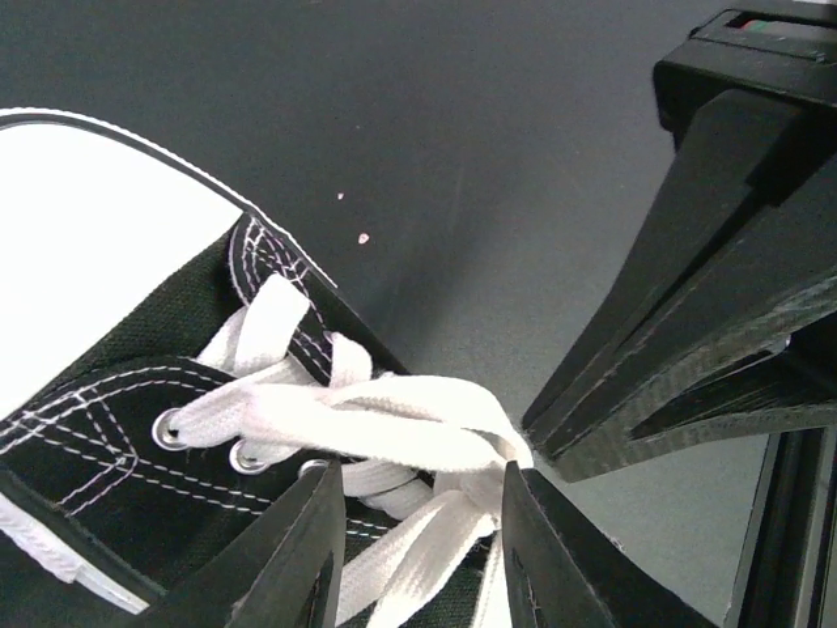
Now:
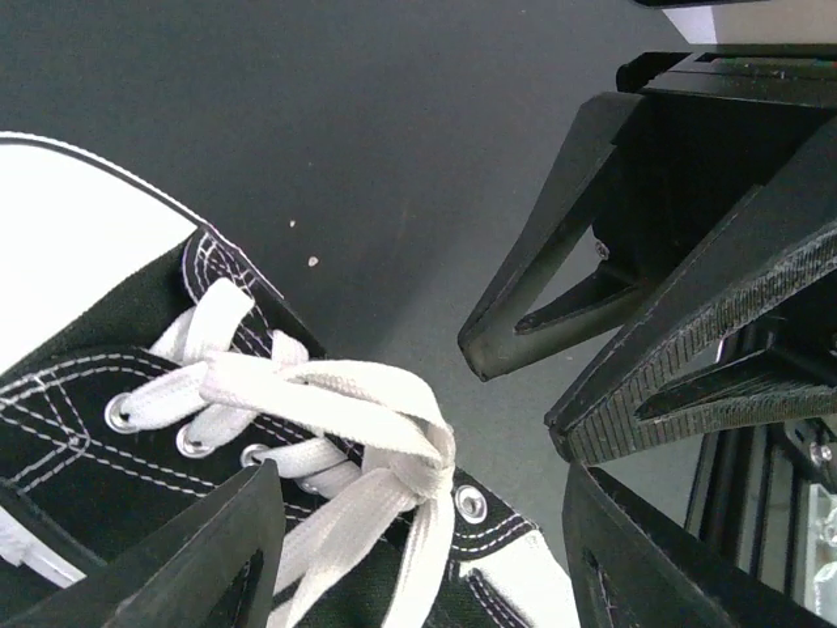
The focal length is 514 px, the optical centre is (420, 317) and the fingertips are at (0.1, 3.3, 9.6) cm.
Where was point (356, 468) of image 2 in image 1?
[426, 488]
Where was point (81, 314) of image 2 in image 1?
[121, 321]
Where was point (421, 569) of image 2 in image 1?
[500, 602]
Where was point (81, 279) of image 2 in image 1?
[119, 279]
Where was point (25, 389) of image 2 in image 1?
[66, 407]
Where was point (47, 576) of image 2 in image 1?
[104, 596]
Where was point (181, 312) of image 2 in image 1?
[230, 314]
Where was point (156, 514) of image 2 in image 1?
[210, 536]
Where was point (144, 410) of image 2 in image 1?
[194, 427]
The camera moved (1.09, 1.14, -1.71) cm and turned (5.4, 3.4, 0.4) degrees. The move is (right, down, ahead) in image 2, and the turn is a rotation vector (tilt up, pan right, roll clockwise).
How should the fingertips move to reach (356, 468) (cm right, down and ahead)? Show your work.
Same point in image 1: (426, 488)
Lens distortion: small
Corrected for the turn = (426, 488) rotated by (-5.4, -3.4, -0.4) degrees = (397, 544)
Shift in y = 544 - 468 = 76 px
Pixels from centre = 544 - 317 = 227 px
Depth = (focal length * move down - pixels from centre * move ahead) / shift = (514 * 1.14 - 227 * (-1.71)) / 76 = (585.96 - (-388.17)) / 76 = 974.13 / 76 = 12.8 cm
Right of the camera = (x - centre x) * depth / focal length = (356 - 420) * 12.8 / 514 = -1.6 cm
Down from the camera = (y - centre y) * depth / focal length = (468 - 317) * 12.8 / 514 = 3.8 cm
Offset = (right, down, depth) - fingertips = (-1.6, 3.8, 12.8) - (0.1, 3.3, 9.6) = (-1.7, 0.5, 3.2) cm
Between the fingers? no
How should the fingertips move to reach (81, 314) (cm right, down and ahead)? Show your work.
Same point in image 1: (121, 321)
Lens distortion: small
Corrected for the turn = (121, 321) rotated by (-5.4, -3.4, -0.4) degrees = (77, 373)
Shift in y = 373 - 314 = 59 px
Pixels from centre = 373 - 317 = 56 px
Depth = (focal length * move down - pixels from centre * move ahead) / shift = (514 * 1.14 - 56 * (-1.71)) / 59 = (585.96 - (-95.76)) / 59 = 681.72 / 59 = 11.6 cm
Right of the camera = (x - centre x) * depth / focal length = (81 - 420) * 11.6 / 514 = -7.7 cm
Down from the camera = (y - centre y) * depth / focal length = (314 - 317) * 11.6 / 514 = -0.1 cm
Offset = (right, down, depth) - fingertips = (-7.7, -0.1, 11.6) - (0.1, 3.3, 9.6) = (-7.8, -3.4, 2.0) cm
Between the fingers? no
